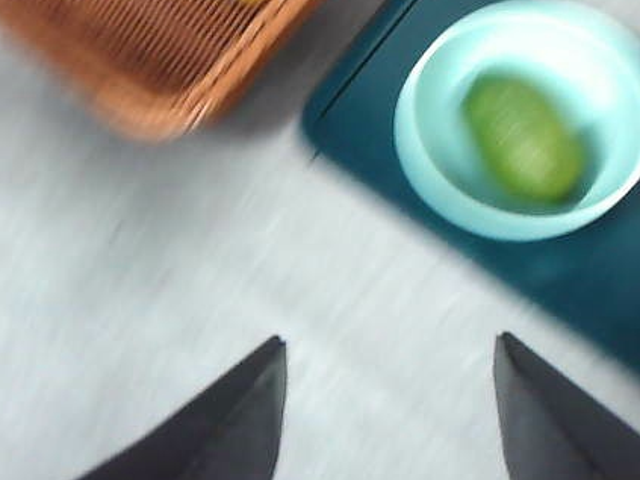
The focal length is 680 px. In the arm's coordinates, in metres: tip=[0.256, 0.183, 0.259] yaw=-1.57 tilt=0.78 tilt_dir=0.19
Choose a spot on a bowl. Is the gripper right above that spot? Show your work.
Bowl: pixel (602, 59)
Where the gripper would land: (471, 434)
Gap right in the image ≈ 0.076 m
Gap up in the image ≈ 0.174 m
Image right, in the arm's axes = (cos(yaw), sin(yaw)) = (cos(-1.57), sin(-1.57)) = (0.001, -1.000)
Image up, in the arm's axes = (-sin(yaw), cos(yaw)) = (1.000, 0.001)
Move = gap right × image right + gap up × image up = 0.076 × (0.001, -1.000) + 0.174 × (1.000, 0.001) = (0.174, -0.076) m
Target = tip + move = (0.256, 0.183) + (0.174, -0.076) = (0.430, 0.107) m
Distance to move = √(0.174² + (-0.076)²) = 0.190 m
Lined up (within 0.02 m)? 0.190 ≥ 0.02, so no
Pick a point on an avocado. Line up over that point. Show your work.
Avocado: pixel (525, 140)
Where the gripper would land: (471, 434)
Gap right in the image ≈ 0.035 m
Gap up in the image ≈ 0.129 m
Image right, in the arm's axes = (cos(yaw), sin(yaw)) = (cos(-1.57), sin(-1.57)) = (0.001, -1.000)
Image up, in the arm's axes = (-sin(yaw), cos(yaw)) = (1.000, 0.001)
Move = gap right × image right + gap up × image up = 0.035 × (0.001, -1.000) + 0.129 × (1.000, 0.001) = (0.129, -0.035) m
Target = tip + move = (0.256, 0.183) + (0.129, -0.035) = (0.385, 0.148) m
Distance to move = √(0.129² + (-0.035)²) = 0.134 m
Lined up before moving (within 0.02 m)? 0.134 ≥ 0.02, so no
